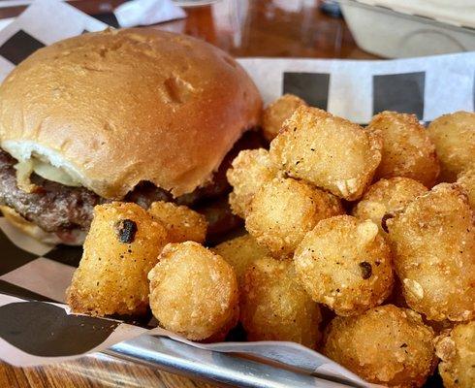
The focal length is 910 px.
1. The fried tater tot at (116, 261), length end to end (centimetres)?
3.0 centimeters.
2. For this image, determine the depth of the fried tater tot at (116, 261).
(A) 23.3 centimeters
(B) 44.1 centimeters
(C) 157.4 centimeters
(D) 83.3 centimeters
(A)
